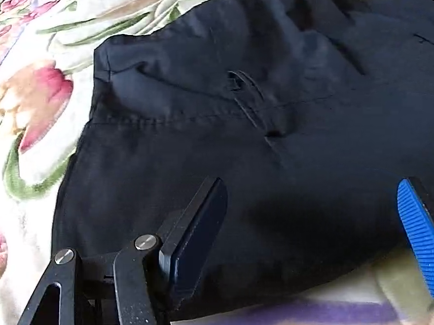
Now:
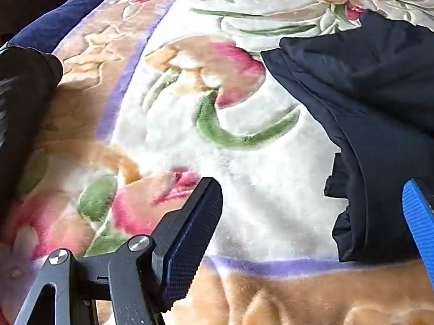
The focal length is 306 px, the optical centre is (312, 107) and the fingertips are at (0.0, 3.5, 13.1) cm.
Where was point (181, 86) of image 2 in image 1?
[1, 133]
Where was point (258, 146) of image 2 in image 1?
[46, 193]
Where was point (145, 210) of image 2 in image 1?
out of view
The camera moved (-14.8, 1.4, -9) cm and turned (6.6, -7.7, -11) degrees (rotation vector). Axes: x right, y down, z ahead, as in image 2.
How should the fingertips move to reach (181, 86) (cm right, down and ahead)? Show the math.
In image 1: (1, 133)
Lens distortion: too large to triangulate
Estimated depth: about 31.6 cm
Right of the camera: about -14.5 cm
Down from the camera: about -2.3 cm
From the fingertips = (right, down, depth) - fingertips = (-14.5, -2.3, 31.6) - (0.0, 3.5, 13.1) = (-14.5, -5.8, 18.5) cm
Between the fingers? no
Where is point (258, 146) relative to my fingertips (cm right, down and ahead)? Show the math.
In image 1: (46, 193)
Lens distortion: too large to triangulate
Estimated depth: about 27.0 cm
Right of the camera = (x - centre x) * depth / focal length = (258 - 312) * 27.0 / 306 = -4.8 cm
Down from the camera = (y - centre y) * depth / focal length = (146 - 107) * 27.0 / 306 = 3.4 cm
From the fingertips = (right, down, depth) - fingertips = (-4.8, 3.4, 27.0) - (0.0, 3.5, 13.1) = (-4.8, -0.1, 13.9) cm
Between the fingers? no
